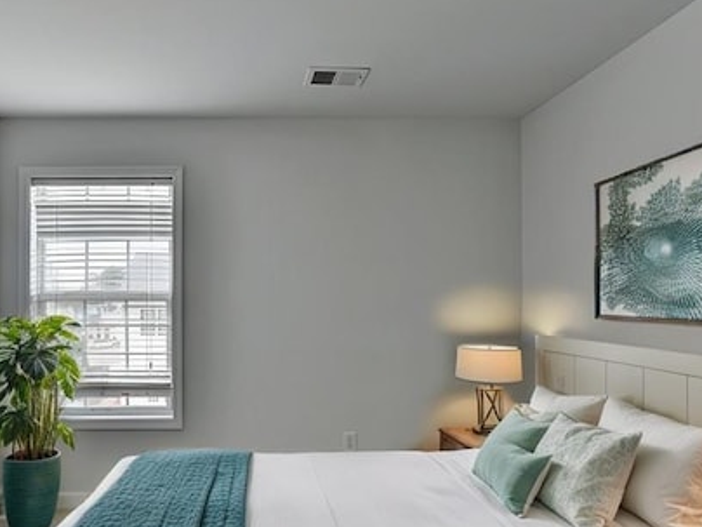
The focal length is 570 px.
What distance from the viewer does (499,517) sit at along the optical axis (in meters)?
2.17

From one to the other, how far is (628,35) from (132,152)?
2.95 meters

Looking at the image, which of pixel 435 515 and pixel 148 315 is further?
pixel 148 315

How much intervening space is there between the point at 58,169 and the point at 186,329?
1.41 meters

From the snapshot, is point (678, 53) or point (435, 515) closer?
point (435, 515)

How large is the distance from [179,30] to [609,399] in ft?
8.59

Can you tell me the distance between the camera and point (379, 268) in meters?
4.02

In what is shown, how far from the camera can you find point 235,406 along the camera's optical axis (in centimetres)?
380

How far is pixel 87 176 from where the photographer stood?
3.74m

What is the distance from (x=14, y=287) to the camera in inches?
144

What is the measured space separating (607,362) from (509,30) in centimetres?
169

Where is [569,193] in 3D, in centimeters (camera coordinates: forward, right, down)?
(359, 126, -40)

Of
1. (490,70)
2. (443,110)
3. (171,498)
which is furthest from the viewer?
(443,110)

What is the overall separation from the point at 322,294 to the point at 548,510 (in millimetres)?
2071

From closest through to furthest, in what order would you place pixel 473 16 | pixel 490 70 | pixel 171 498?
pixel 171 498
pixel 473 16
pixel 490 70

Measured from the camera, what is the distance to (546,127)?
388cm

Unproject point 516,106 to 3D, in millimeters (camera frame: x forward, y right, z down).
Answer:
(3971, 1060, -1013)

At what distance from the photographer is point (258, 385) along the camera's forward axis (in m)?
3.83

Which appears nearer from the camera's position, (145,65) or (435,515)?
(435,515)

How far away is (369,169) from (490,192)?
0.87m

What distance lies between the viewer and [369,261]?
401cm

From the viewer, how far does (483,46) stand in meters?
3.02

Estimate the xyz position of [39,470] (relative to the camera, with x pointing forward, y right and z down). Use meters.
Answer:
(3.09, -1.87, 1.24)
